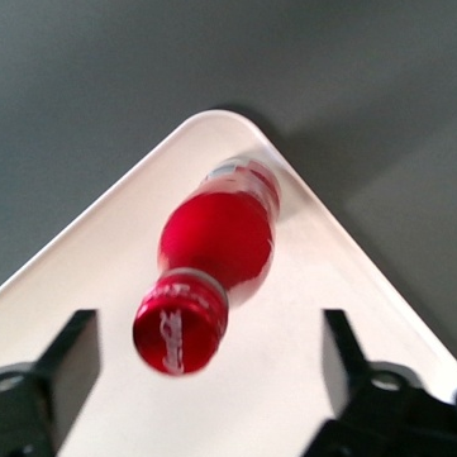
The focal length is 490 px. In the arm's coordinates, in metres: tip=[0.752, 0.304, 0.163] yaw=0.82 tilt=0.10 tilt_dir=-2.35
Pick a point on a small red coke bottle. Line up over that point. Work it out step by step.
Small red coke bottle: pixel (217, 244)
Spot straight below the gripper: (204, 327)
Gap right in the picture ≈ 0.000 m
Gap up in the picture ≈ 0.018 m
Picture right, in the arm's axes = (cos(yaw), sin(yaw)) = (cos(0.82), sin(0.82)) = (0.682, 0.731)
Picture up, in the arm's axes = (-sin(yaw), cos(yaw)) = (-0.731, 0.682)
Move = gap right × picture right + gap up × picture up = 0.000 × (0.682, 0.731) + 0.018 × (-0.731, 0.682) = (-0.013, 0.012) m
Goal = tip + move = (0.752, 0.304) + (-0.013, 0.012) = (0.739, 0.316) m
Length of the move = √((-0.013)² + 0.012²) = 0.018 m
Already lined up (within 0.02 m)? 0.018 < 0.02, so yes
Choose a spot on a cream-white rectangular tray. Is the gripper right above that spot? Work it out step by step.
Cream-white rectangular tray: pixel (256, 406)
Spot straight below the gripper: (204, 327)
Gap right in the picture ≈ 0.004 m
Gap up in the picture ≈ -0.140 m
Picture right, in the arm's axes = (cos(yaw), sin(yaw)) = (cos(0.82), sin(0.82)) = (0.682, 0.731)
Picture up, in the arm's axes = (-sin(yaw), cos(yaw)) = (-0.731, 0.682)
Move = gap right × picture right + gap up × picture up = 0.004 × (0.682, 0.731) + (-0.140) × (-0.731, 0.682) = (0.105, -0.093) m
Goal = tip + move = (0.752, 0.304) + (0.105, -0.093) = (0.857, 0.211) m
Length of the move = √(0.105² + (-0.093)²) = 0.140 m
Lined up (within 0.02 m)? 0.140 ≥ 0.02, so no
